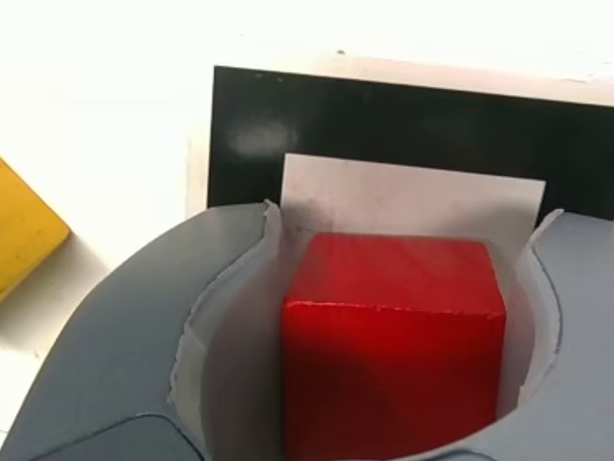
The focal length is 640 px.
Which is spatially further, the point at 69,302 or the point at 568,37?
the point at 69,302

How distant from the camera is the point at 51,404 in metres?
0.08

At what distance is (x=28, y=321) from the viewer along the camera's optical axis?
171mm

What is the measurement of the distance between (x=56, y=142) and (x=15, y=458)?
3.97 inches

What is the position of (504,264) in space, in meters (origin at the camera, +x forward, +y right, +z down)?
(0.159, 0.048, 0.008)

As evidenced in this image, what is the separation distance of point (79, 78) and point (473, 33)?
89 millimetres

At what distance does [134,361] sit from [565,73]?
0.371ft

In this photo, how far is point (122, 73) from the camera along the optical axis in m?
0.15

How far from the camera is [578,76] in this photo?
0.475ft

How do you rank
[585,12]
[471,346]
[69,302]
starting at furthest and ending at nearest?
1. [69,302]
2. [585,12]
3. [471,346]

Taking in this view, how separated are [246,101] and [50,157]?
51 millimetres

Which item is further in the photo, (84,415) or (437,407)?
(437,407)

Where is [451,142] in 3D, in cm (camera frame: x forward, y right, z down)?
(15.1, 3.3, -2.0)

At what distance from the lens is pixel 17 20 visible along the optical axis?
0.15 m

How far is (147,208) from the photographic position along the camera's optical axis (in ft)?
0.52

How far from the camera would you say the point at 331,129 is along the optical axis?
0.15 metres

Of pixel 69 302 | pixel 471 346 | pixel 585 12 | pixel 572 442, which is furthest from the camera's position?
pixel 69 302

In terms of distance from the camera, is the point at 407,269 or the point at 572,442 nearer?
the point at 572,442

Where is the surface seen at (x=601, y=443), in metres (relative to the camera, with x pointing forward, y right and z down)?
(0.063, 0.029, 0.021)

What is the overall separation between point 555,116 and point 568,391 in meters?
0.09

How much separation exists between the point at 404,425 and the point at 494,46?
0.273 feet

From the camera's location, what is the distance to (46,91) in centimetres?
15.0

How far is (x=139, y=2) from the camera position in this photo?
0.14m
